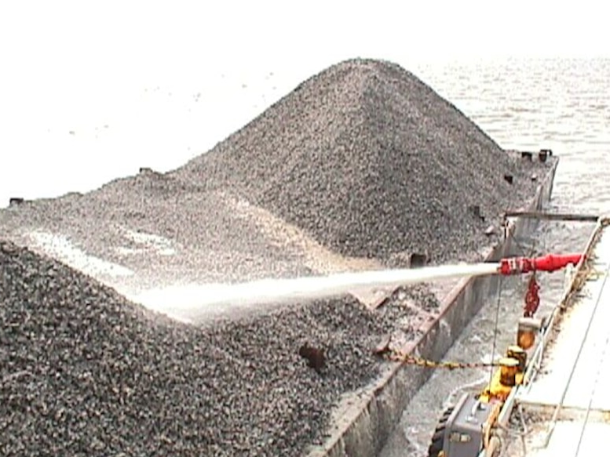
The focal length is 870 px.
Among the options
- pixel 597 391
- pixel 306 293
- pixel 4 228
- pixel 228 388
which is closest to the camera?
pixel 597 391

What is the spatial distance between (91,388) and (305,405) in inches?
92.8

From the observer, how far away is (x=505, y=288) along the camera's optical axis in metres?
15.9

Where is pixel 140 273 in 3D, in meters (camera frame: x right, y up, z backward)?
(-2.09, -0.57, -11.14)

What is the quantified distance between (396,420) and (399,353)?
2.55 feet

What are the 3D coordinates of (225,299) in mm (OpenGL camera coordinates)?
(-917, -817, -10114)

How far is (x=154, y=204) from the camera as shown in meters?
15.2

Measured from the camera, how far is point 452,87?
58.5m

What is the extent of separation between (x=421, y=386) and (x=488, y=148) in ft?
36.1

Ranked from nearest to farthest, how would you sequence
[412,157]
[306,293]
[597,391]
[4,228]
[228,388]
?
[597,391] → [228,388] → [306,293] → [4,228] → [412,157]

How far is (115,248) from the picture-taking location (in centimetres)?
1229

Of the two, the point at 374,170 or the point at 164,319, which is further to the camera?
the point at 374,170

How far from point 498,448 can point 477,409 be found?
229cm

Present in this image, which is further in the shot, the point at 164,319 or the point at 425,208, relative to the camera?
the point at 425,208

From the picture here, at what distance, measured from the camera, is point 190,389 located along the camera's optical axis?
7.59m

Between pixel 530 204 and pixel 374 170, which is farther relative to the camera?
pixel 530 204

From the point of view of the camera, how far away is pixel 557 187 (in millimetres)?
25305

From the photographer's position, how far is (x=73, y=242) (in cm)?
1235

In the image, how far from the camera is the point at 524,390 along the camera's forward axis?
5404mm

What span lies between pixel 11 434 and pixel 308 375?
140 inches

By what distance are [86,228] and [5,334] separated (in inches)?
261

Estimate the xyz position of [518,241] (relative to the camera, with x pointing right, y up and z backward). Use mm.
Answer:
(4329, -255, -17684)

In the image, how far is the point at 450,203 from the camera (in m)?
15.6
